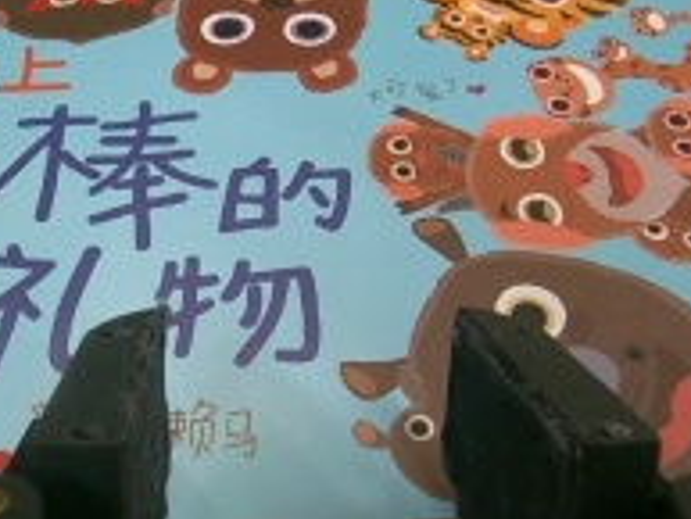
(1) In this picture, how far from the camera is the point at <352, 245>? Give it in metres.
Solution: The estimated depth of the point at <352, 245> from the camera is 0.142 m.
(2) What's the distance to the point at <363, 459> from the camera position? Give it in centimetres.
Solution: The range from the camera to the point at <363, 459> is 11.7 cm.
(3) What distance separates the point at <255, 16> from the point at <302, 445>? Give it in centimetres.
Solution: The estimated distance from the point at <302, 445> to the point at <255, 16> is 10.4 cm.
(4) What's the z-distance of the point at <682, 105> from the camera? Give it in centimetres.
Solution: From the viewpoint of this photo, the point at <682, 105> is 16.5 cm away.
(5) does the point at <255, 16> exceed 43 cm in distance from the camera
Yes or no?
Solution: no
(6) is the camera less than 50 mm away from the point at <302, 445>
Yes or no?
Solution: no
